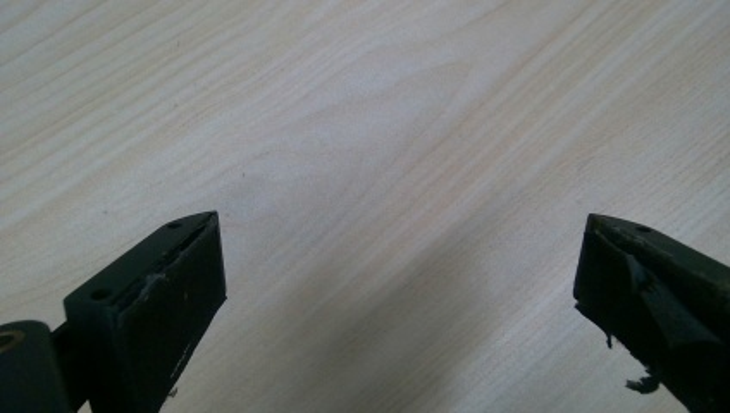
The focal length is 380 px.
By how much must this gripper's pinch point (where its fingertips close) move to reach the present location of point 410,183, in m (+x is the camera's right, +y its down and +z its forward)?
(0.007, -0.016, 0.025)

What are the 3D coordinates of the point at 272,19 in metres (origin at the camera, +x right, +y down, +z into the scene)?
(-0.038, -0.077, 0.152)

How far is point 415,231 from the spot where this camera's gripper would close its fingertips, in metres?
0.023

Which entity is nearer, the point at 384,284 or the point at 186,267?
the point at 186,267

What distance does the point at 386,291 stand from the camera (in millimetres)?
130

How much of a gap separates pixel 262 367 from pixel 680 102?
0.612ft

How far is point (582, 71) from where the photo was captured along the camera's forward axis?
14.9 cm

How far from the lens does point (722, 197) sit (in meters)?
0.138

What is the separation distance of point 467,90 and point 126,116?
0.133 meters

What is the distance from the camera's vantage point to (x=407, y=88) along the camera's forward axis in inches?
5.76

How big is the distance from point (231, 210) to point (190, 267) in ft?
0.205

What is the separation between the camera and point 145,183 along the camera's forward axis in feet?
0.451

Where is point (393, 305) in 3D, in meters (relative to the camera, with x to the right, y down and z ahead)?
(0.010, 0.034, 0.129)

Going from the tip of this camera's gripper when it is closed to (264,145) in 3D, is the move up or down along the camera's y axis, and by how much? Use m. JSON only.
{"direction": "up", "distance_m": 0.031}

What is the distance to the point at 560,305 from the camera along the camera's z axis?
0.130 meters

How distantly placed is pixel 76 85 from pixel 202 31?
5.3 cm

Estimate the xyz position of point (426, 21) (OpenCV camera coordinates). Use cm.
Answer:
(2.5, -7.6, 15.3)

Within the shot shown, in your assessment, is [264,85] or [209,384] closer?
[209,384]

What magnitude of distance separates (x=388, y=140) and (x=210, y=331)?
0.093 metres

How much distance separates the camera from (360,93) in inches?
5.73

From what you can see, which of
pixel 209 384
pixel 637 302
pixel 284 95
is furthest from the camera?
pixel 284 95

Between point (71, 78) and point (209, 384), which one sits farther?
point (71, 78)

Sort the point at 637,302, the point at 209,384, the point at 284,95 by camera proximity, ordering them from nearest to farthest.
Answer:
the point at 637,302
the point at 209,384
the point at 284,95

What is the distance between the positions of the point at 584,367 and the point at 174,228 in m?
0.134

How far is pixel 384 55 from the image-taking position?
0.149 metres

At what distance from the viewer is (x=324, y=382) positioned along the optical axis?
0.124 m

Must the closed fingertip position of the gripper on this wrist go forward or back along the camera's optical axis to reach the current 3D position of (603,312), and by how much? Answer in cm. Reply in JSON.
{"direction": "back", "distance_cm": 3.2}
